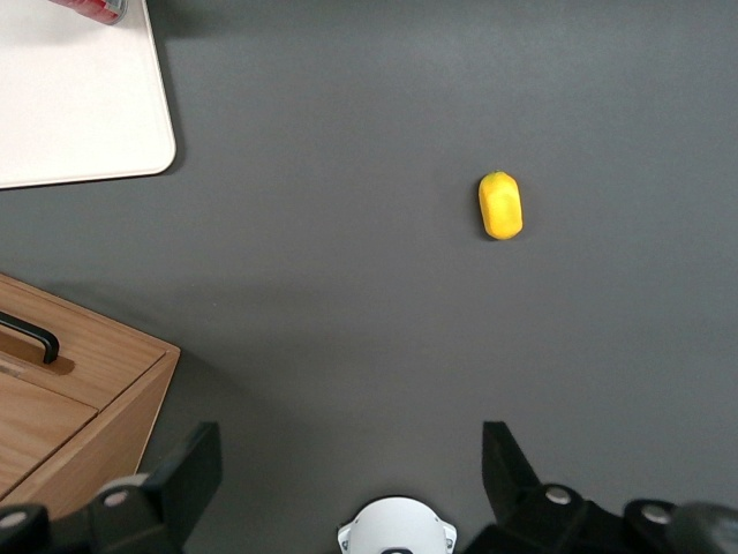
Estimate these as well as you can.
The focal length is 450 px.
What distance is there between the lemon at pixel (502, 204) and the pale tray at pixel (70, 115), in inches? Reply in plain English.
The lemon at pixel (502, 204) and the pale tray at pixel (70, 115) are 21 in apart.

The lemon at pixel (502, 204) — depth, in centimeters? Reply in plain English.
The lemon at pixel (502, 204) is at a depth of 52 cm.

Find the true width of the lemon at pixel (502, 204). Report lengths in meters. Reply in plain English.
The span of the lemon at pixel (502, 204) from edge to edge is 0.05 m.

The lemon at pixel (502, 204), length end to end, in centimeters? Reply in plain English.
The maximum extent of the lemon at pixel (502, 204) is roughly 8 cm.

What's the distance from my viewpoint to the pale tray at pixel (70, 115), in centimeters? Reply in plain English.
The pale tray at pixel (70, 115) sits 53 cm from the camera.

